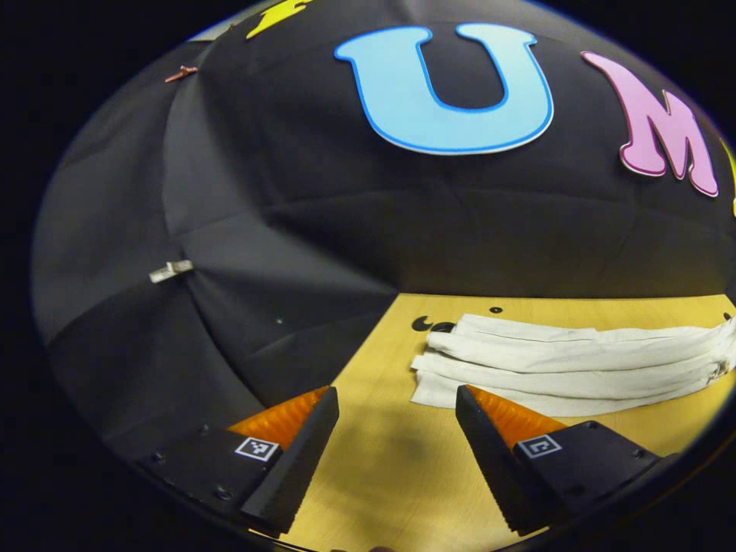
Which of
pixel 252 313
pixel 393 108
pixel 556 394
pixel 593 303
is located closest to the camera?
pixel 556 394

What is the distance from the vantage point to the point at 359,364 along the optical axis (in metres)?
0.396

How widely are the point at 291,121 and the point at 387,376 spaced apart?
1.776 feet

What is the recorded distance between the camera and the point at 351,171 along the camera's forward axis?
1.290 feet

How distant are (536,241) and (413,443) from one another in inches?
15.98

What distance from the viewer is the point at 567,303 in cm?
40.0

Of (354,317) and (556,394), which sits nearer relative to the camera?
(556,394)

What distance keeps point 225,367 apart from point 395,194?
619 millimetres

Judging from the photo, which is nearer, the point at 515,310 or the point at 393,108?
the point at 393,108

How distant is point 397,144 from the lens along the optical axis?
1.063 ft

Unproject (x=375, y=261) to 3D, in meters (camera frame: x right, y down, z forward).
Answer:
(0.015, -0.037, 0.532)

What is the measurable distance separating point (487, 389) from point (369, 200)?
15.69 inches

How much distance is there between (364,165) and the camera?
0.378 m

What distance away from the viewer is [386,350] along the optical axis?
0.420 m

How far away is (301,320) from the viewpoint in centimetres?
60.7

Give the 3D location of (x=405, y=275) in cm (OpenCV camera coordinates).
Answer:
(8.4, -0.1, 53.9)

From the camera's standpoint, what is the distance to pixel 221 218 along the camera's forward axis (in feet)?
1.600

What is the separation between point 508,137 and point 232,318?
2.280 feet

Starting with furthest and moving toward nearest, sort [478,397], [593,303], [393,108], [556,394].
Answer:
[593,303], [393,108], [556,394], [478,397]

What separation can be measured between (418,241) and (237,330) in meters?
0.497

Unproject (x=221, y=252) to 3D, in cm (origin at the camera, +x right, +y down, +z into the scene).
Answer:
(-34.6, -6.3, 50.3)

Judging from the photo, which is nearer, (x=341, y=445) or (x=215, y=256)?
(x=341, y=445)

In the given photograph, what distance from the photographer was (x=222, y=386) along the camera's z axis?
513 mm
